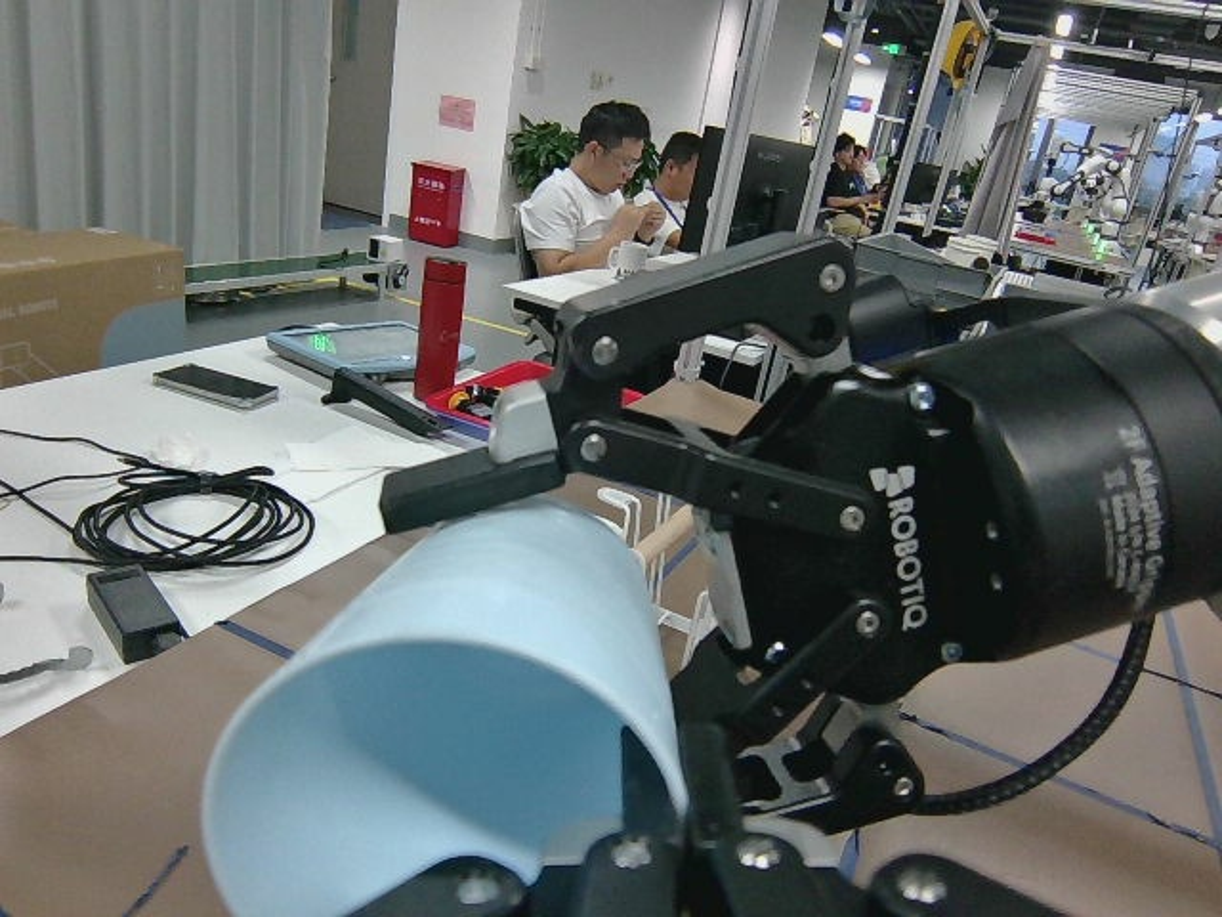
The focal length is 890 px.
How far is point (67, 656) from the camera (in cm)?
71.4
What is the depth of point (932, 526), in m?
0.20
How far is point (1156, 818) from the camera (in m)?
0.65
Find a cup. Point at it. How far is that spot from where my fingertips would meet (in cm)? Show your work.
Where the fingertips would meet: at (684, 779), depth: about 16.0 cm
Cup: at (447, 725), depth: about 19.3 cm
Forward = object depth - fingertip depth = 19.3 - 16.0 = 3.3 cm
Right of the fingertips: about -4.9 cm
Down from the fingertips: about 0.0 cm
Distance = sqrt(forward^2 + right^2 + down^2) = sqrt(3.3^2 + (-4.9)^2 + 0.0^2) = 5.9 cm
